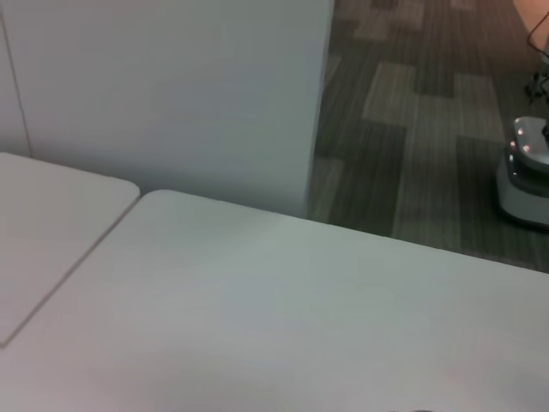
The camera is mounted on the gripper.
What is the direct line distance between the small machine at pixel column 524, row 172 and point column 383, row 77 (millimetres)? Tell me briefly.
1365 mm or so.

Which sits further from the lens, the small machine at pixel column 524, row 172 or point column 338, row 173? Tell me briefly.
Point column 338, row 173 sits farther back.

Who's closer to the camera, the white wall panel at pixel column 171, row 85 or point column 480, row 152? Tell me briefly.
The white wall panel at pixel column 171, row 85 is closer.

does point column 220, row 373 exceed 200 mm in distance from the camera
Yep.

